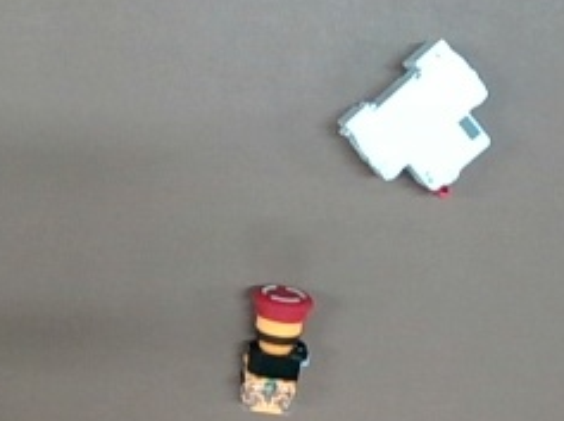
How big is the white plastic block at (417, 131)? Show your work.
Real span ≈ 7.7 cm
Edge pixels: (374, 169), (479, 78)
Span in pixels = √((479 - 374)² + (169 - 78)²) = 139 px
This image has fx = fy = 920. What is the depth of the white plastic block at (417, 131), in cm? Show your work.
Depth = focal length × real span / span in pixels = 920 × 7.7 / 139 = 51.0 cm
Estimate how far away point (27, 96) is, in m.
0.56
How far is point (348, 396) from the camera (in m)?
0.61
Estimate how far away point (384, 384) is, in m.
0.61
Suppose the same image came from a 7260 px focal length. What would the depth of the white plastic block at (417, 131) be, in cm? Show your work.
Depth = focal length × real span / span in pixels = 7260 × 7.7 / 139 = 402.2 cm
